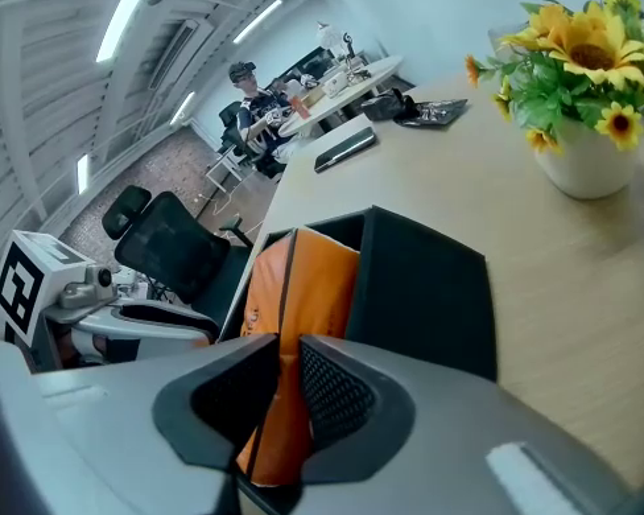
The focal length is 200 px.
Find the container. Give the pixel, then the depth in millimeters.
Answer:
(425,285), 131 millimeters

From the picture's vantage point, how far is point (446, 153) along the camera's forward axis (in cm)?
26.6

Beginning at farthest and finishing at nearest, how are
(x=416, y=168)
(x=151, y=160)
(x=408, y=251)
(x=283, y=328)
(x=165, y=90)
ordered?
(x=151, y=160) > (x=165, y=90) > (x=416, y=168) > (x=408, y=251) > (x=283, y=328)

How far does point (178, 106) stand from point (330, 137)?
5.44m

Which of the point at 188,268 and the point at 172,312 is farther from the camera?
the point at 188,268

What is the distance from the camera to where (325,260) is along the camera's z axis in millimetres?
130

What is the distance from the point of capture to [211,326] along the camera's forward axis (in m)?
0.15

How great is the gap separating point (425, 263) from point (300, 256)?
8.9 cm

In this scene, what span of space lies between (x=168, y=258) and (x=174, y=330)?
1.17 metres

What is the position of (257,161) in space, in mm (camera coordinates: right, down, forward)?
(-610, -934, 1735)

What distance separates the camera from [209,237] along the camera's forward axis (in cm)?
111.7

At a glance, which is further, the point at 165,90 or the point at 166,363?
the point at 165,90

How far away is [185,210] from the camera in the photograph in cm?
100.4

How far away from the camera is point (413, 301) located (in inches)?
4.84

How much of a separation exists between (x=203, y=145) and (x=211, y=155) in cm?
33.6

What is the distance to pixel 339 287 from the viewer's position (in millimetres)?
132

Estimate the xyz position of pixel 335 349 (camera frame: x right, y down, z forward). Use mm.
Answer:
(8, 46, 98)

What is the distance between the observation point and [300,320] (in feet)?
0.39
